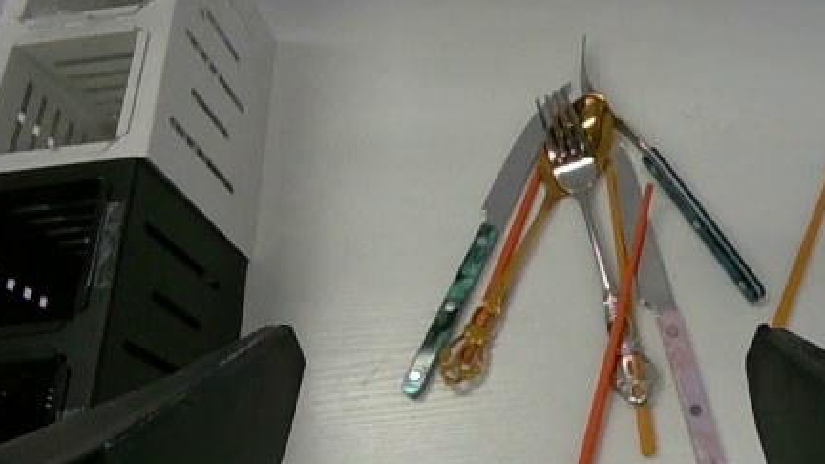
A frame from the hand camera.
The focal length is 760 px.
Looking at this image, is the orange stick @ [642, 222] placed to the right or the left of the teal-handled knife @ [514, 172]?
right
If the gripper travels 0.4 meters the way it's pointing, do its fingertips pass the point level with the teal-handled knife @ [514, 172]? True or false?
true
